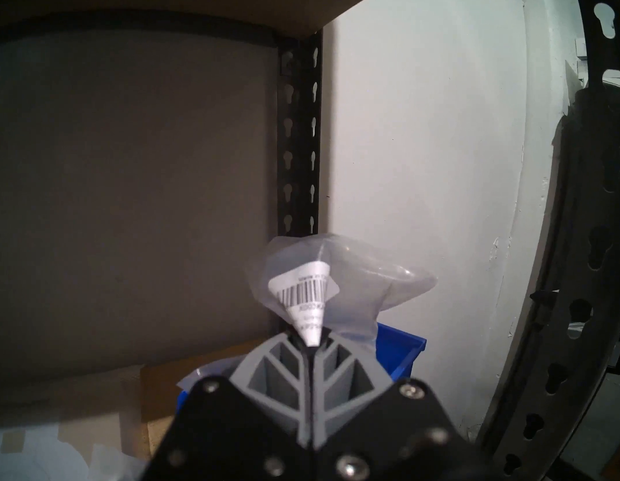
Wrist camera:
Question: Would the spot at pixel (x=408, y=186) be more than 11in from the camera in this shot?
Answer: yes

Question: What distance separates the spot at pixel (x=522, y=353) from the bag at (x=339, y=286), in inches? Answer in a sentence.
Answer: distance from the spot at pixel (x=522, y=353) to the bag at (x=339, y=286) is roughly 34.7in

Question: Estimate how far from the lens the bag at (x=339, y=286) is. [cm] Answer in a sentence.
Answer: The bag at (x=339, y=286) has a depth from the camera of 12.7cm.

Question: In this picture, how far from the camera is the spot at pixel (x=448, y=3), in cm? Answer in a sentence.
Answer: From the lens, the spot at pixel (x=448, y=3) is about 42.6cm away.

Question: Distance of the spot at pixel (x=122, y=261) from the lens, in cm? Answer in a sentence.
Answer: The distance from the camera to the spot at pixel (x=122, y=261) is 28.0cm.

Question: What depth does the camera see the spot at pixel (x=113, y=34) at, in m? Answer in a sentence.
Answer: Relative to the camera, the spot at pixel (x=113, y=34) sits at a depth of 0.222m.

